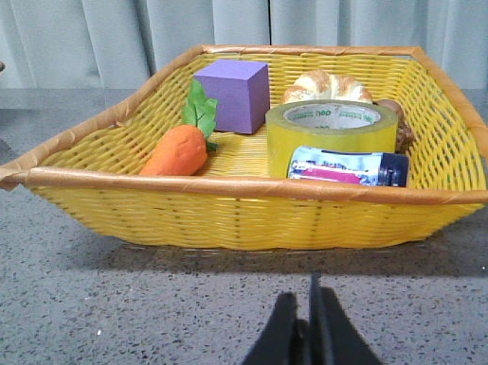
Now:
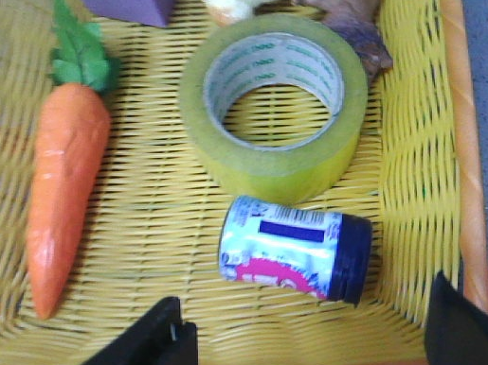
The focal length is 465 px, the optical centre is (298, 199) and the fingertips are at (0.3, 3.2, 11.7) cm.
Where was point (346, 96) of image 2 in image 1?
[383, 117]
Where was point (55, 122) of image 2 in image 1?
[174, 133]
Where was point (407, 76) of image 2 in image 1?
[426, 133]
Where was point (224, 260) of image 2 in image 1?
[293, 166]
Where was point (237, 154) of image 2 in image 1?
[305, 128]
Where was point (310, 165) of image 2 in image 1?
[358, 133]
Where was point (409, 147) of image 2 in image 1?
[433, 155]
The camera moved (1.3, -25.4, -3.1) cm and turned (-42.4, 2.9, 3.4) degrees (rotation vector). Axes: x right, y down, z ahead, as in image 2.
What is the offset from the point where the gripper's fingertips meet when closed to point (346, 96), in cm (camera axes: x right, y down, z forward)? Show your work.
Same point in image 1: (383, 117)
Lens distortion: small
With the camera's turn undone = (383, 117) rotated by (42.4, -2.9, -3.4) degrees = (379, -410)
Disparity in y = -410 - 96 = -506 px
Pixels from centre = -410 - 199 = -609 px
Depth = (focal length * move down - pixels from centre * move ahead) / disparity = (465 * (-25.4) - (-609) * (-3.1)) / (-506) = (-11811 - 1887.9) / (-506) = -13698.9 / (-506) = 27.1 cm
Right of the camera = (x - centre x) * depth / focal length = (346 - 298) * 27.1 / 465 = 2.8 cm
Down from the camera = (y - centre y) * depth / focal length = (96 - 199) * 27.1 / 465 = -6.0 cm
From the fingertips = (right, down, depth) - fingertips = (2.8, -6.0, 27.1) - (0.3, 3.2, 11.7) = (2.5, -9.2, 15.4) cm
Between the fingers? no
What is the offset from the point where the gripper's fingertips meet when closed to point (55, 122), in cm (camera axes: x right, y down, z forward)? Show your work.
Same point in image 1: (174, 133)
Lens distortion: small
With the camera's turn undone = (174, 133) rotated by (42.4, -2.9, -3.4) degrees = (50, -356)
Disparity in y = -356 - 122 = -478 px
Pixels from centre = -356 - 199 = -555 px
Depth = (focal length * move down - pixels from centre * move ahead) / disparity = (465 * (-25.4) - (-555) * (-3.1)) / (-478) = (-11811 - 1720.5) / (-478) = -13531.5 / (-478) = 28.3 cm
Right of the camera ≈ -14.7 cm
Down from the camera ≈ -4.6 cm
From the fingertips = (right, down, depth) - fingertips = (-14.7, -4.6, 28.3) - (0.3, 3.2, 11.7) = (-15.0, -7.8, 16.6) cm
Between the fingers? no
